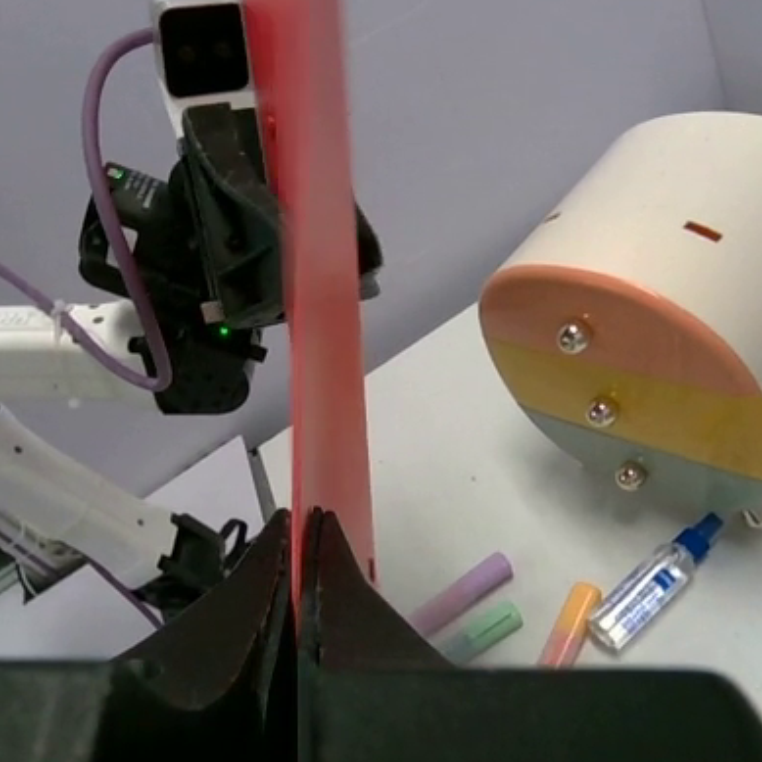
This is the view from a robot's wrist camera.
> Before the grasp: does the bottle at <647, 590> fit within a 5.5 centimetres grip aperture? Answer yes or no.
yes
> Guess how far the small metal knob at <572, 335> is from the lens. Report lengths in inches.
19.5 inches or so.
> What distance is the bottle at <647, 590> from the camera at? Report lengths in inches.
About 22.3 inches.
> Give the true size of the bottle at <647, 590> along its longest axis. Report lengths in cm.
close to 13.0 centimetres
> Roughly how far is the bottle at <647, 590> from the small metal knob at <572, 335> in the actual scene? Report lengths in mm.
Roughly 208 millimetres in a straight line.
